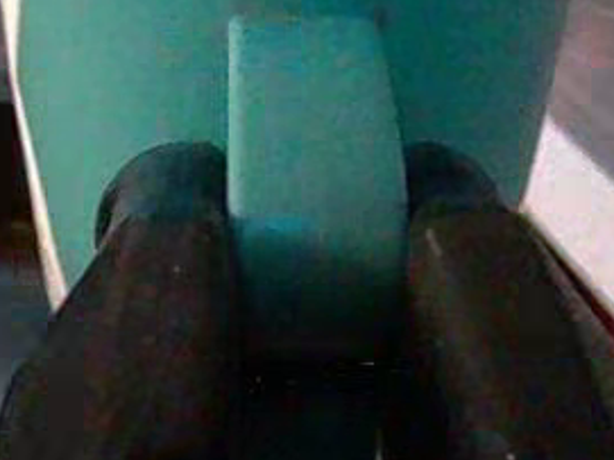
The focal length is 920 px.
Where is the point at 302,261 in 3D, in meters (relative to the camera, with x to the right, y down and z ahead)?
(-0.001, 0.003, 0.077)

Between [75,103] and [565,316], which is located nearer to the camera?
[565,316]

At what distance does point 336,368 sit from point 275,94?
25 mm

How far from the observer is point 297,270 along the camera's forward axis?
77mm

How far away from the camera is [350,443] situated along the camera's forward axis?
88 mm

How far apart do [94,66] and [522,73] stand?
54mm

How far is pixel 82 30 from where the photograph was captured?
10.1 centimetres

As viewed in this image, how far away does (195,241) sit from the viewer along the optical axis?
0.236 feet

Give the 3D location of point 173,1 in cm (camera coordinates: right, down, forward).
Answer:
(-1.4, -2.3, 9.1)

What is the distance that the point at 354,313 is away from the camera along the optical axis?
7.8 centimetres

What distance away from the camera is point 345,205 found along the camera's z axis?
77 mm

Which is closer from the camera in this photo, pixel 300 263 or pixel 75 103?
pixel 300 263

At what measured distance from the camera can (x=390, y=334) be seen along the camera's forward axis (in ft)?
0.259

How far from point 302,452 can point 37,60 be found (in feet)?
0.195

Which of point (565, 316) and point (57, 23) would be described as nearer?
point (565, 316)

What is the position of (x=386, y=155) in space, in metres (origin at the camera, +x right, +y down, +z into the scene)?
(0.007, -0.006, 0.079)

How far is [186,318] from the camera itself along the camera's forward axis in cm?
6.6

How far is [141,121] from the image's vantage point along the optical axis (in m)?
0.103

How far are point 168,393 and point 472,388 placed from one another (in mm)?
21

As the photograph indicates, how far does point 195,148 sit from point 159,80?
11mm
